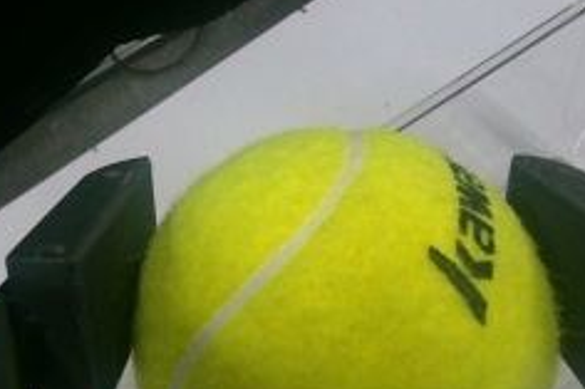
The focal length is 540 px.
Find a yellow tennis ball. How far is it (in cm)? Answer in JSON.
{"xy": [343, 318], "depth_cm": 6.5}
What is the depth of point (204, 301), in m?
0.07
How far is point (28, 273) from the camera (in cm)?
6.8
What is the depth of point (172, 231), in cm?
8.2
